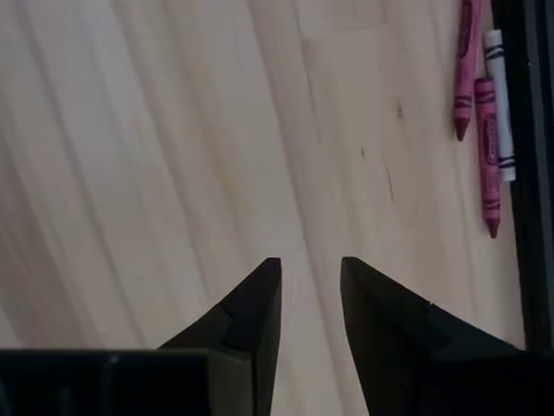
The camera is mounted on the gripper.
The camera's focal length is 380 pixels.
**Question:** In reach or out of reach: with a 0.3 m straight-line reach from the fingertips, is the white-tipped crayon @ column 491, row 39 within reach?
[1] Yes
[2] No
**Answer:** [1]

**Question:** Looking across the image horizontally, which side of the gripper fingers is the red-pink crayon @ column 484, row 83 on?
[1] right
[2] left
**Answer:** [1]

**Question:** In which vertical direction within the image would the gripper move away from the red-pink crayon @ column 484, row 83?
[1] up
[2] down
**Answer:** [2]

